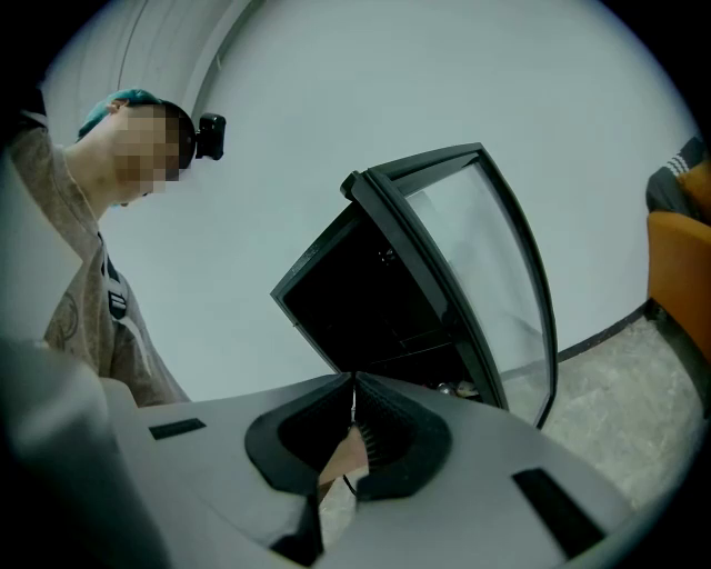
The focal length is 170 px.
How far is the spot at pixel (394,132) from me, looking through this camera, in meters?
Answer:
0.491 meters.
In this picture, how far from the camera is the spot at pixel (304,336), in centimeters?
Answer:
43.5 centimeters.
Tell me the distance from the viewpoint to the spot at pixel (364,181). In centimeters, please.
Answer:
15.9 centimeters.
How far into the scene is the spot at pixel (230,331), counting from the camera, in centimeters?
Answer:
77.7 centimeters.
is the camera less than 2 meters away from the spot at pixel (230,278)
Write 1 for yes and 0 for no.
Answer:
1
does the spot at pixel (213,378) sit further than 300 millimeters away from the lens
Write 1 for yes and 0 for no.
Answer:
1
